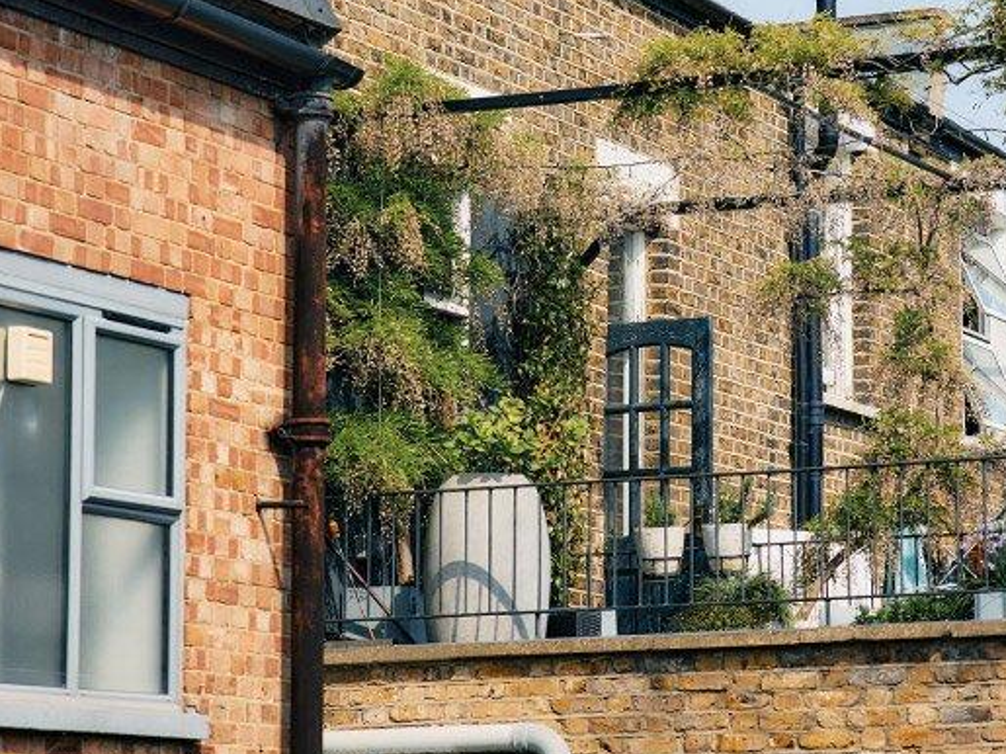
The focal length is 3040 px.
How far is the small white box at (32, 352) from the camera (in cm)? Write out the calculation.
Endpoints: (28, 326), (28, 386)
Real span ≈ 19.9 cm
Apparent span = 386 − 326 = 60 px
Depth = focal length × real span ÷ apparent span = 3040 × 19.9 ÷ 60 = 1008.3 cm
